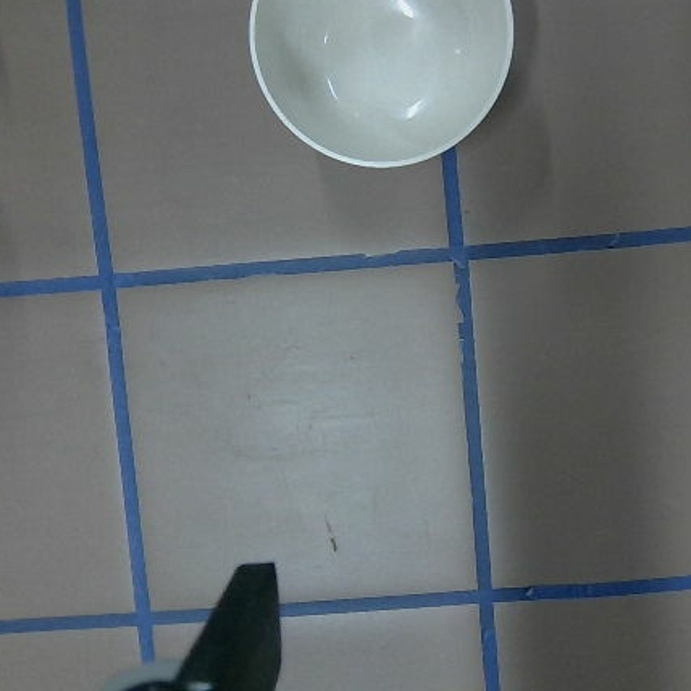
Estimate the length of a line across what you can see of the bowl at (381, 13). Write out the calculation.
True span ≈ 15.2 cm
Opposite edges: (251, 41), (512, 41)
Span in the image = 512 − 251 = 261 px
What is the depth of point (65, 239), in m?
0.508
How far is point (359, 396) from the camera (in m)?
0.514
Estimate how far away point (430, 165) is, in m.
0.502
